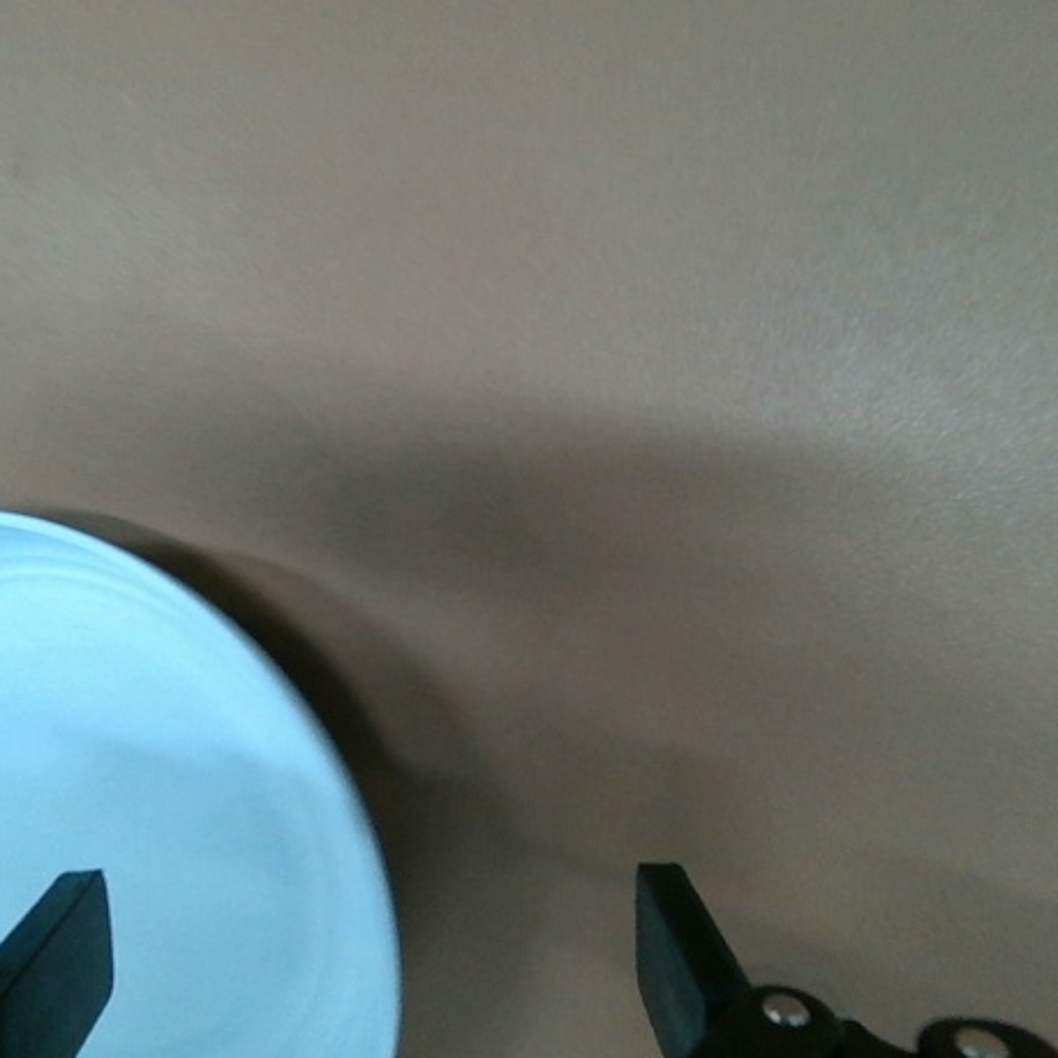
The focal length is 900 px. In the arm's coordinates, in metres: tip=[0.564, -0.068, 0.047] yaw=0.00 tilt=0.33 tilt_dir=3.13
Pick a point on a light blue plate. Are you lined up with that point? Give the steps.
Light blue plate: at (38, 740)
Going straight down, the gripper lands at: (449, 794)
Gap right in the image: about -0.115 m
Gap up in the image: about 0.003 m
Image right, in the arm's axes = (cos(yaw), sin(yaw)) = (cos(0.00), sin(0.00)) = (1.000, 0.000)
Image up, in the arm's axes = (-sin(yaw), cos(yaw)) = (0.000, 1.000)
Move = gap right * image right + gap up * image up = -0.115 * (1.000, 0.000) + 0.003 * (0.000, 1.000) = (-0.115, 0.003) m
Target = tip + move = (0.564, -0.068) + (-0.115, 0.003) = (0.449, -0.065) m
Distance to move = sqrt((-0.115)^2 + 0.003^2) = 0.115 m
Lined up (within 0.02 m)? 0.115 >= 0.02, so no
